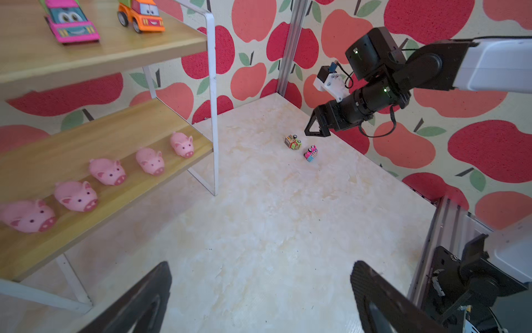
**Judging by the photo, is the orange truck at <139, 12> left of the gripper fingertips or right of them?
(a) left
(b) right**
a

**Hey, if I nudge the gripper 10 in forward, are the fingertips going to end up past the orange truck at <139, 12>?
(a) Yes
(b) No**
a

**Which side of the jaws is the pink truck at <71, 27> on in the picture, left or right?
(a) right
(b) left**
b

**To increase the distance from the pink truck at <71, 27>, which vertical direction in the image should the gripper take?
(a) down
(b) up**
a

